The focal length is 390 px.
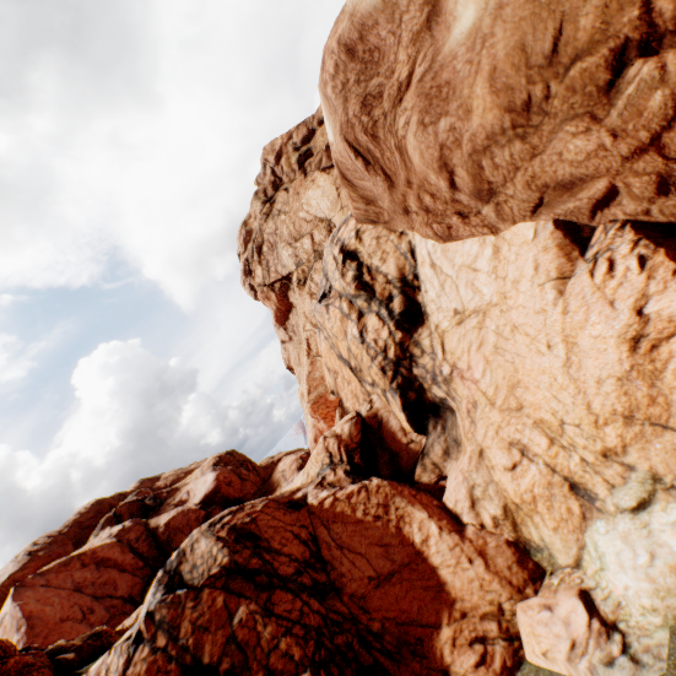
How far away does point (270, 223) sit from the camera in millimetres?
33590

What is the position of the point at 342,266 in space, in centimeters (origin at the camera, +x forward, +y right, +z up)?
(1554, 20, 287)

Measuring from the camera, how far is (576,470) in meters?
7.45

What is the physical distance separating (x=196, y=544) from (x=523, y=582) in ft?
25.2

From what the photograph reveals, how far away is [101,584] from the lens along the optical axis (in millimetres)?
38594

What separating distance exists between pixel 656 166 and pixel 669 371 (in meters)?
3.48

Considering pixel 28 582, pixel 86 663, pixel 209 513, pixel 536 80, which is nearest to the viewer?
pixel 536 80

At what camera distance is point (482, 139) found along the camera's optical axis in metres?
8.54

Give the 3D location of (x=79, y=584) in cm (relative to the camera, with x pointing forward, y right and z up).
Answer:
(3742, -2415, -2290)

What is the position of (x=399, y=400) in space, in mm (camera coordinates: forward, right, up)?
(13032, 2016, -2023)

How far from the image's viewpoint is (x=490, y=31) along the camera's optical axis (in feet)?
24.7

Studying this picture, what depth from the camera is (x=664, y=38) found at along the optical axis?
5.55 metres

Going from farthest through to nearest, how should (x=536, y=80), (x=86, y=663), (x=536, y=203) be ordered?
(x=86, y=663) > (x=536, y=203) > (x=536, y=80)

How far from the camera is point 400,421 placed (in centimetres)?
1343

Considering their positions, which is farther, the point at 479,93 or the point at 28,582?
the point at 28,582

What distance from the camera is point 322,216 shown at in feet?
94.1

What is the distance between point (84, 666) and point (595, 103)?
58.8 ft

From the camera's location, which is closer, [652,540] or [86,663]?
[652,540]

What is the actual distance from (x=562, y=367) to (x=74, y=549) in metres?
61.4

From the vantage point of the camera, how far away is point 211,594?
29.3 feet

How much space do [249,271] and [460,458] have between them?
30837 mm

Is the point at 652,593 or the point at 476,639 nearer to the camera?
the point at 652,593

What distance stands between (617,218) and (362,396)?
11.1 m
